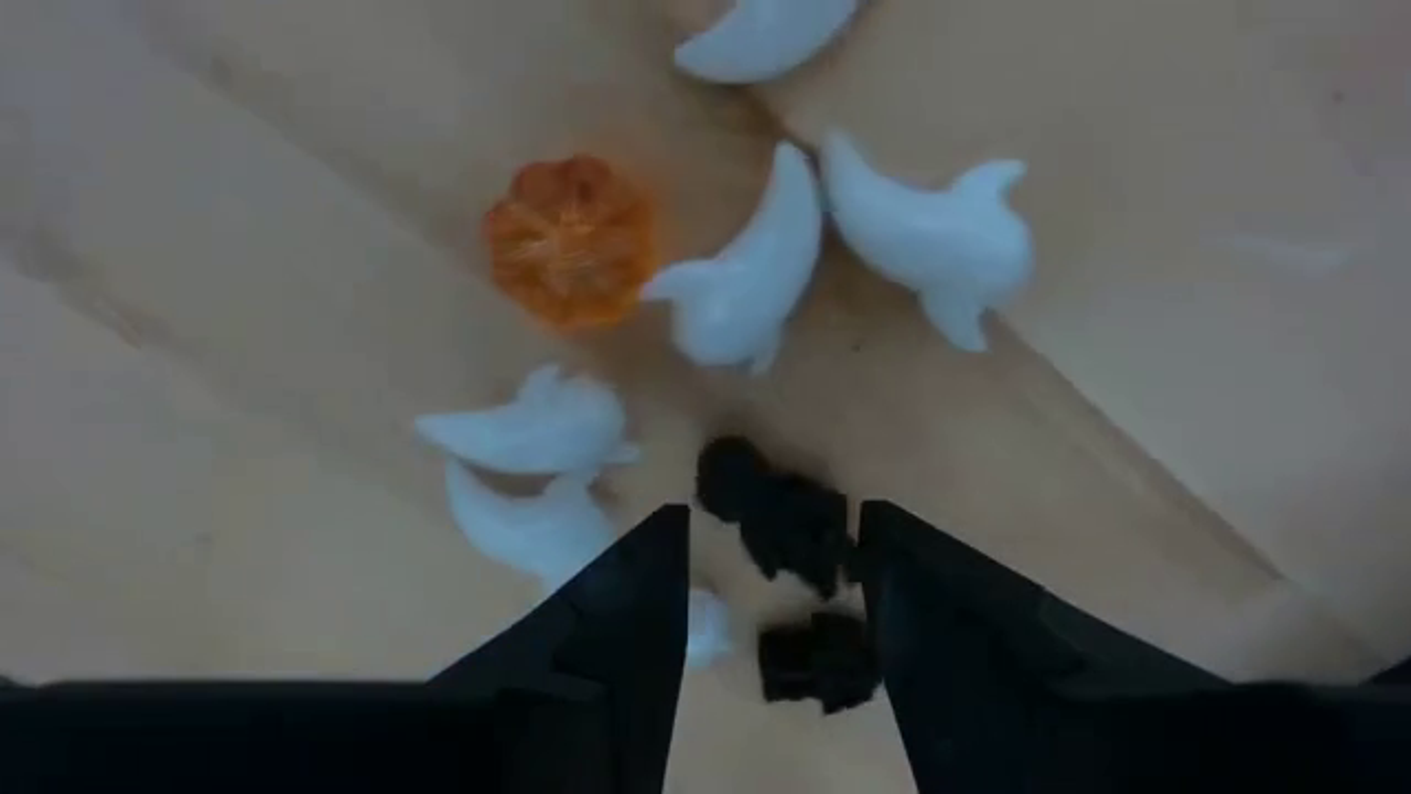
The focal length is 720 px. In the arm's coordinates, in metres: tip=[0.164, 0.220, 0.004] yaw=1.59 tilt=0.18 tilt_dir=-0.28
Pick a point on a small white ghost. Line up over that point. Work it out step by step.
Small white ghost: pixel (942, 241)
Where the gripper would land: (780, 506)
Gap right in the image ≈ 0.019 m
Gap up in the image ≈ 0.043 m
Image right, in the arm's axes = (cos(yaw), sin(yaw)) = (cos(1.59), sin(1.59)) = (-0.019, 1.000)
Image up, in the arm's axes = (-sin(yaw), cos(yaw)) = (-1.000, -0.019)
Move = gap right × image right + gap up × image up = 0.019 × (-0.019, 1.000) + 0.043 × (-1.000, -0.019) = (-0.043, 0.018) m
New position = tip + move = (0.164, 0.220) + (-0.043, 0.018) = (0.121, 0.238) m
Length of the move = √((-0.043)² + 0.018²) = 0.047 m
Already lined up (within 0.02 m)? 0.047 ≥ 0.02, so no
